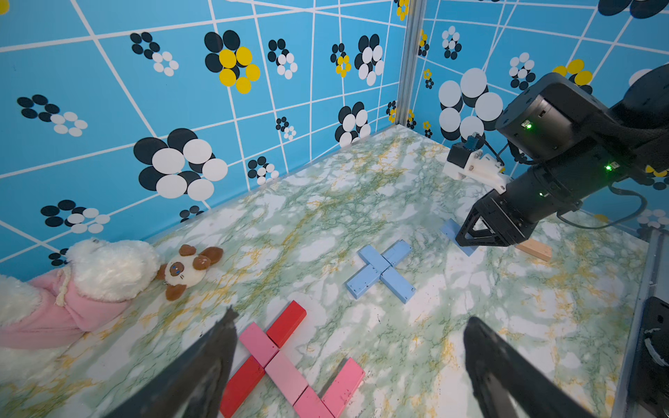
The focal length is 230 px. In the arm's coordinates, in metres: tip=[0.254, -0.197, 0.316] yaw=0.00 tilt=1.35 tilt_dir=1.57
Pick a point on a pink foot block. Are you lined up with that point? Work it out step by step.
Pink foot block: at (254, 338)
Going straight down, the gripper lands: below the image
Error right in the image ≈ -0.141 m
Error up in the image ≈ 0.108 m
Image right, in the arm's axes = (cos(yaw), sin(yaw)) = (cos(0.00), sin(0.00)) = (1.000, 0.000)
Image up, in the arm's axes = (-sin(yaw), cos(yaw)) = (0.000, 1.000)
Move = error right · image right + error up · image up = -0.141 · (1.000, 0.000) + 0.108 · (0.000, 1.000) = (-0.141, 0.108) m
New position = tip + move = (0.254, -0.197) + (-0.141, 0.108) = (0.113, -0.089) m
Length of the move = √((-0.141)² + 0.108²) = 0.178 m
Lined up (within 0.02 m)? 0.178 ≥ 0.02, so no
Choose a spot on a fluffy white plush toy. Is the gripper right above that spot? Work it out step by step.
Fluffy white plush toy: at (108, 269)
Going straight down, the gripper lands: below the image
Error right in the image ≈ -0.341 m
Error up in the image ≈ 0.156 m
Image right, in the arm's axes = (cos(yaw), sin(yaw)) = (cos(0.00), sin(0.00)) = (1.000, 0.000)
Image up, in the arm's axes = (-sin(yaw), cos(yaw)) = (0.000, 1.000)
Move = error right · image right + error up · image up = -0.341 · (1.000, 0.000) + 0.156 · (0.000, 1.000) = (-0.341, 0.156) m
New position = tip + move = (0.254, -0.197) + (-0.341, 0.156) = (-0.087, -0.041) m
Length of the move = √((-0.341)² + 0.156²) = 0.375 m
Lined up (within 0.02 m)? 0.375 ≥ 0.02, so no
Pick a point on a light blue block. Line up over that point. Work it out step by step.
Light blue block: at (393, 280)
Going straight down, the gripper lands: below the image
Error right in the image ≈ 0.089 m
Error up in the image ≈ 0.197 m
Image right, in the arm's axes = (cos(yaw), sin(yaw)) = (cos(0.00), sin(0.00)) = (1.000, 0.000)
Image up, in the arm's axes = (-sin(yaw), cos(yaw)) = (0.000, 1.000)
Move = error right · image right + error up · image up = 0.089 · (1.000, 0.000) + 0.197 · (0.000, 1.000) = (0.089, 0.197) m
New position = tip + move = (0.254, -0.197) + (0.089, 0.197) = (0.343, 0.000) m
Length of the move = √(0.089² + 0.197²) = 0.216 m
Lined up before moving (within 0.02 m)? 0.216 ≥ 0.02, so no
